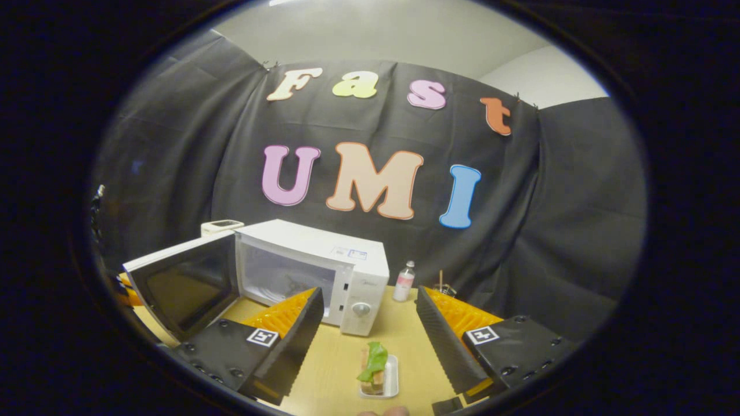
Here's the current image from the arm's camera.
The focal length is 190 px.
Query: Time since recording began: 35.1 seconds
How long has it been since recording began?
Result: It has been 35.1 seconds since recording began.
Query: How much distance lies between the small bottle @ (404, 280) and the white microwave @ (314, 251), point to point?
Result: 15.9in.
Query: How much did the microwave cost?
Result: The photo doesn't show what the microwave cost, so I can't tell.
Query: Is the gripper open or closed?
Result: It is open.
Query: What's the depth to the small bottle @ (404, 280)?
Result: 25.9in.
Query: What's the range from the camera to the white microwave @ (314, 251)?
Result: 16.9in.
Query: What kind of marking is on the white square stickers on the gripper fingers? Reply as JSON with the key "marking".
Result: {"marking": "black and white square tag pattern"}
